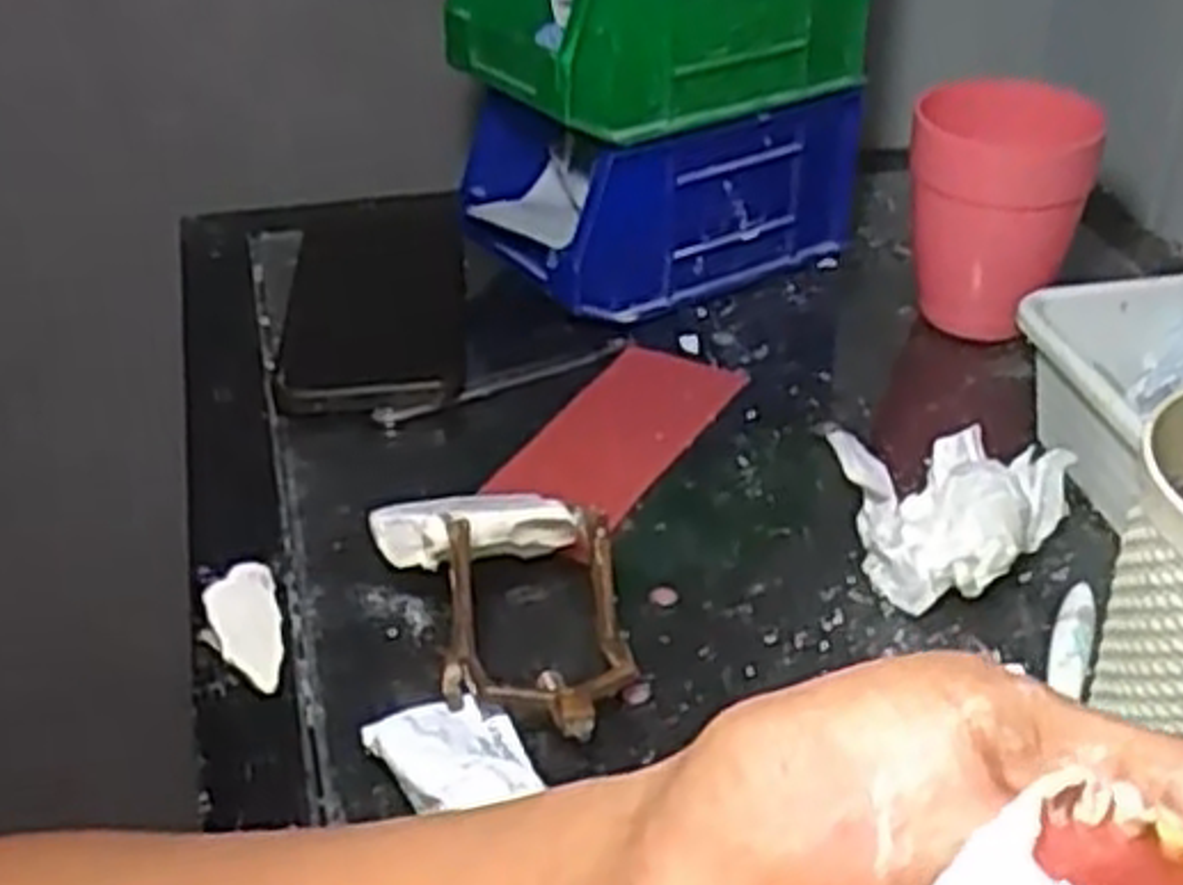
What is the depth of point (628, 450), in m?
0.555
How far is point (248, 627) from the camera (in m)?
0.453
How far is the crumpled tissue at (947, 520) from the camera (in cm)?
49.5
